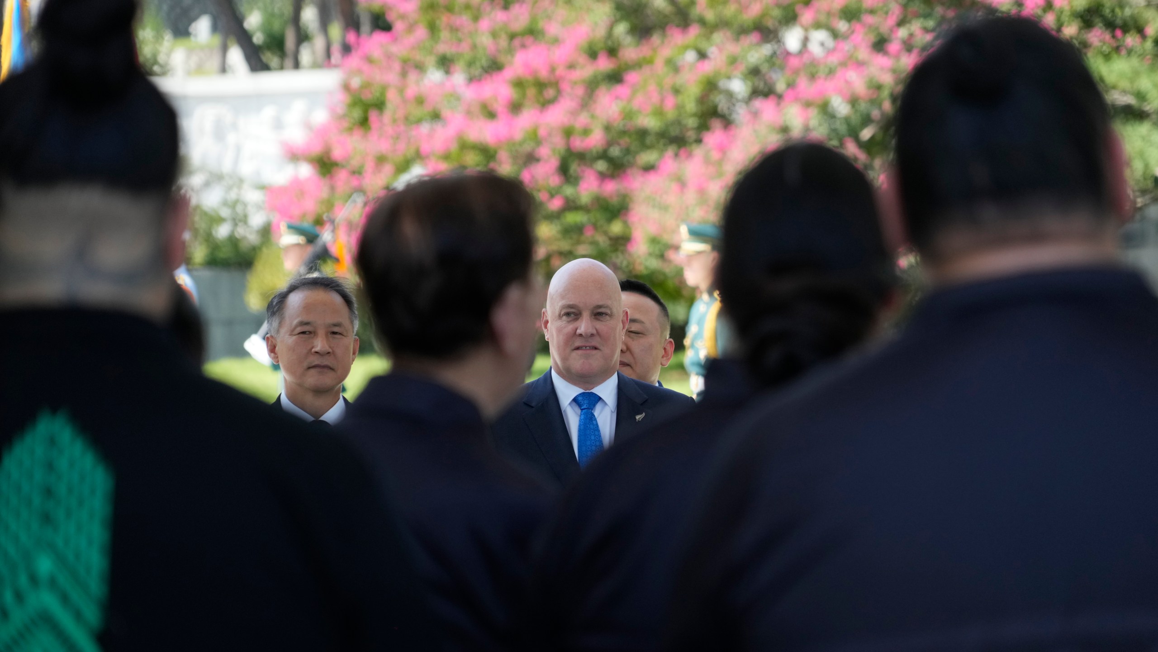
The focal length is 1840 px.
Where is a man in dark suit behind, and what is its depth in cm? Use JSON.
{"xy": [454, 391], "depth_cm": 224.3}
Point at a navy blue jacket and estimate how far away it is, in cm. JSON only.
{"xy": [629, 527], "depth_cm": 210.4}
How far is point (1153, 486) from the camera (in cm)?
171.3
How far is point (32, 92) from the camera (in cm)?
192.3
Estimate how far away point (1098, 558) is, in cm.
170.3
